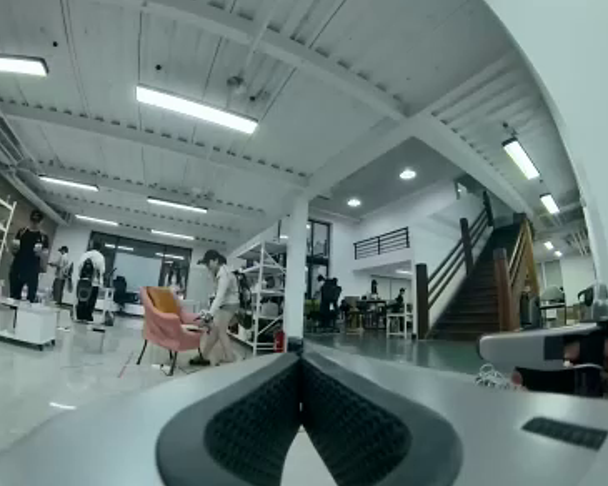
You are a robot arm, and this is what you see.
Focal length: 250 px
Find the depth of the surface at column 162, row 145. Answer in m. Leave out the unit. 3.05
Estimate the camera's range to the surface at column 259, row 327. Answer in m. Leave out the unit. 4.16
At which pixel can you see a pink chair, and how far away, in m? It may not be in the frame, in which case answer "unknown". column 167, row 320, 2.35 metres
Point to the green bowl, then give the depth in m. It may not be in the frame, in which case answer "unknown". unknown
